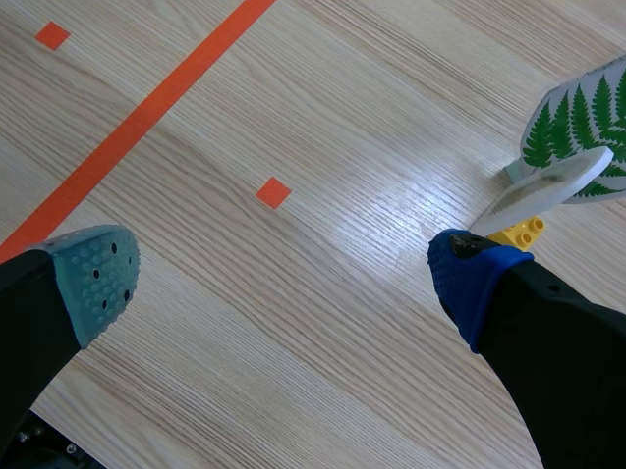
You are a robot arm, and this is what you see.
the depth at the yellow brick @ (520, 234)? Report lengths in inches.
11 in
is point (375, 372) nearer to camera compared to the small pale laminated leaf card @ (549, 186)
no
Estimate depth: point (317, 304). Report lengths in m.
0.28 m
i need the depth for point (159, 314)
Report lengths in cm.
26 cm
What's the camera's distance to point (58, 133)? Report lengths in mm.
287 mm
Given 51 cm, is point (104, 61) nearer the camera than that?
yes
